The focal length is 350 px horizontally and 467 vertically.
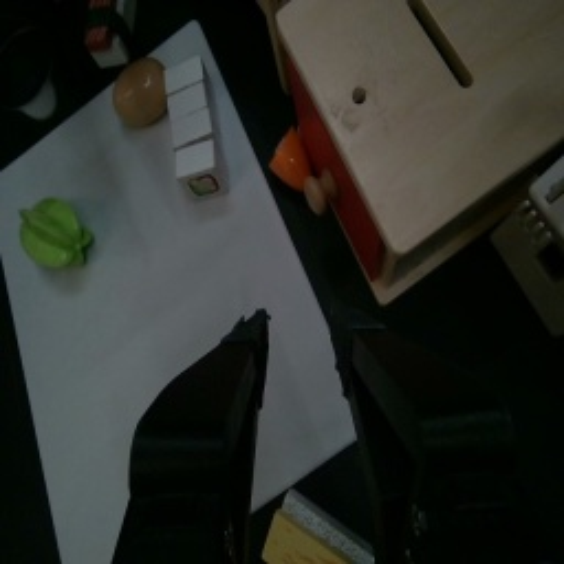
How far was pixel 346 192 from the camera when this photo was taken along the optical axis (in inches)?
9.60

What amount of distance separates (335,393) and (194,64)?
0.922ft

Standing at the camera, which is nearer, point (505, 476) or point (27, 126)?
point (505, 476)

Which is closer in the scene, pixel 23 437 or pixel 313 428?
pixel 313 428

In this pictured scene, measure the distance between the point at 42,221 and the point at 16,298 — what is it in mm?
88

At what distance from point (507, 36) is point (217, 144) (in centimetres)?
24.6

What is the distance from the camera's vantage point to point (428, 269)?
0.30 meters

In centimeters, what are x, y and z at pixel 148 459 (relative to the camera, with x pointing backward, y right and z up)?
(-7.0, -2.7, -2.7)

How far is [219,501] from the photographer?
7.1 centimetres

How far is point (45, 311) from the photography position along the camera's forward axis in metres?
0.37

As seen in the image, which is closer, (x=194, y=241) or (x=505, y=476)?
(x=505, y=476)

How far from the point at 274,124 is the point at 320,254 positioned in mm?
120

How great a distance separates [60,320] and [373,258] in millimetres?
326

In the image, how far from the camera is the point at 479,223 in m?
0.29

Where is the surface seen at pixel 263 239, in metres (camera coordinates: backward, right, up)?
(-0.341, -0.018, 0.032)

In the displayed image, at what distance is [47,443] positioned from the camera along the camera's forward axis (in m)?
0.34

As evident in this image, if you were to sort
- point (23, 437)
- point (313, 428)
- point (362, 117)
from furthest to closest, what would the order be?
point (23, 437) > point (313, 428) > point (362, 117)

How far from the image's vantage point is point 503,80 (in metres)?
0.20

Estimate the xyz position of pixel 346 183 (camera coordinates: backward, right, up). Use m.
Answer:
(-0.232, 0.044, 0.050)

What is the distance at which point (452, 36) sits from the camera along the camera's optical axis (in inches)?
8.27

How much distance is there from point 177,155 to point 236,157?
6.2cm

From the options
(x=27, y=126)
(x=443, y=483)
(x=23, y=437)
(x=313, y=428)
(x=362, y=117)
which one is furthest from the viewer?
(x=27, y=126)

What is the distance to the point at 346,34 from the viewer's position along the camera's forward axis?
226 mm
